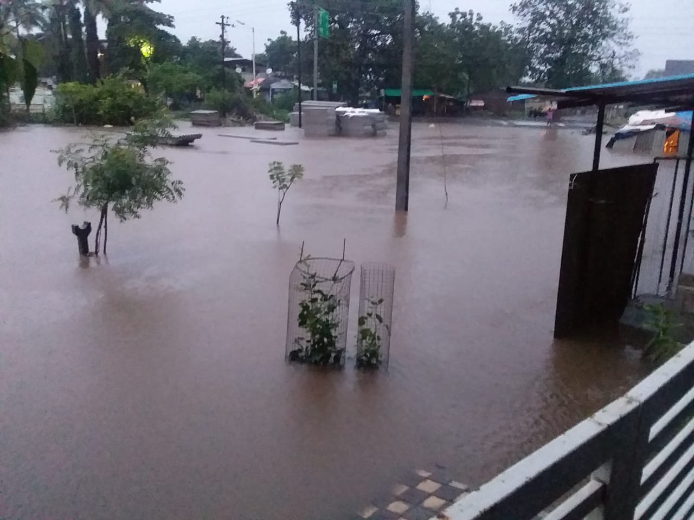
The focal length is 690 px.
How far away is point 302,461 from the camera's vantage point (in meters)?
4.17

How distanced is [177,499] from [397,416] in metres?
1.68

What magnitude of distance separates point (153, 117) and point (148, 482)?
6.32 m

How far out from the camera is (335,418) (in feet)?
15.6

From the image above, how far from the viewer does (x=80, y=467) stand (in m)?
4.04

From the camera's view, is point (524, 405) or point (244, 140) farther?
point (244, 140)

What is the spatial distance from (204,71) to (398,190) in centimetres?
4147

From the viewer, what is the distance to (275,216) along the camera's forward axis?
12180 mm

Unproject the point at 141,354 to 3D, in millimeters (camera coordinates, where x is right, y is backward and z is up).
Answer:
(-1753, -5836, -806)

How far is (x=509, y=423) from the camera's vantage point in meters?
4.76

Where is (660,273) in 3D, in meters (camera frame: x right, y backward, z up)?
(3.41, -7.45, -0.15)

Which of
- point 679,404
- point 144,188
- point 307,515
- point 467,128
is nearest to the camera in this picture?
point 679,404

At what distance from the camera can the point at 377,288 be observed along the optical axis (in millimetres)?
6668

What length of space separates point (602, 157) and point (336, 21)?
30882mm

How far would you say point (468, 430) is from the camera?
15.2 ft

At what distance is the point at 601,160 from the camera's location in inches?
902

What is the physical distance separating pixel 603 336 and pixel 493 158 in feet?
57.5

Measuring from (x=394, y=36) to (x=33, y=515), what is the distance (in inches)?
1994

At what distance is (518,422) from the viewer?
4770 millimetres

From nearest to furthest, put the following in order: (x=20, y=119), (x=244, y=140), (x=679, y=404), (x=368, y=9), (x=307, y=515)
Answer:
(x=679, y=404) < (x=307, y=515) < (x=244, y=140) < (x=20, y=119) < (x=368, y=9)

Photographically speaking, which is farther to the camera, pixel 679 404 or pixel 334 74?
pixel 334 74

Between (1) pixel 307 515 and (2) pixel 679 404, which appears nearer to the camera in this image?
(2) pixel 679 404

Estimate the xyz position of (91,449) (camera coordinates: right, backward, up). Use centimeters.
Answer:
(-158, -425, -118)
